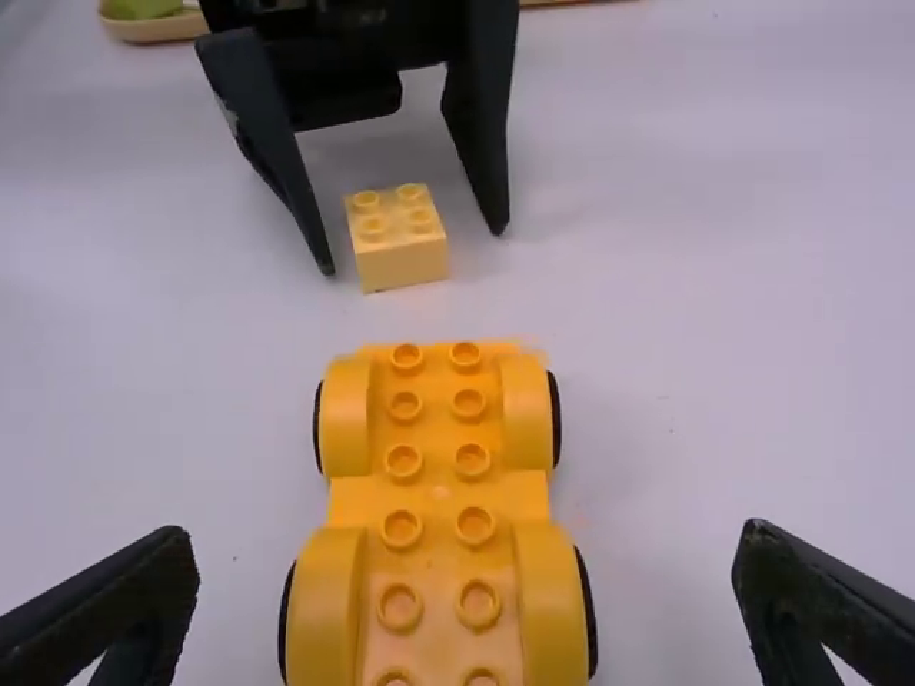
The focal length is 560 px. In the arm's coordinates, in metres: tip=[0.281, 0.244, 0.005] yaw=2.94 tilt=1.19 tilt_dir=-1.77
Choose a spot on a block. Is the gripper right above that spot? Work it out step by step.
Block: at (398, 236)
Spot straight below the gripper: (464, 597)
Error right in the image ≈ -0.022 m
Error up in the image ≈ 0.120 m
Image right, in the arm's axes = (cos(yaw), sin(yaw)) = (cos(2.94), sin(2.94)) = (-0.980, 0.200)
Image up, in the arm's axes = (-sin(yaw), cos(yaw)) = (-0.200, -0.980)
Move = error right · image right + error up · image up = -0.022 · (-0.980, 0.200) + 0.120 · (-0.200, -0.980) = (-0.002, -0.122) m
New position = tip + move = (0.281, 0.244) + (-0.002, -0.122) = (0.279, 0.122) m
Distance to move = √((-0.002)² + (-0.122)²) = 0.122 m
Lined up (within 0.02 m)? 0.122 ≥ 0.02, so no
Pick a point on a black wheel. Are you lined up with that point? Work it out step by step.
Black wheel: at (582, 570)
Spot straight below the gripper: (464, 597)
Error right in the image ≈ 0.023 m
Error up in the image ≈ 0.006 m
Image right, in the arm's axes = (cos(yaw), sin(yaw)) = (cos(2.94), sin(2.94)) = (-0.980, 0.200)
Image up, in the arm's axes = (-sin(yaw), cos(yaw)) = (-0.200, -0.980)
Move = error right · image right + error up · image up = 0.023 · (-0.980, 0.200) + 0.006 · (-0.200, -0.980) = (-0.024, -0.001) m
New position = tip + move = (0.281, 0.244) + (-0.024, -0.001) = (0.257, 0.243) m
Distance to move = √((-0.024)² + (-0.001)²) = 0.024 m
Lined up (within 0.02 m)? 0.024 ≥ 0.02, so no
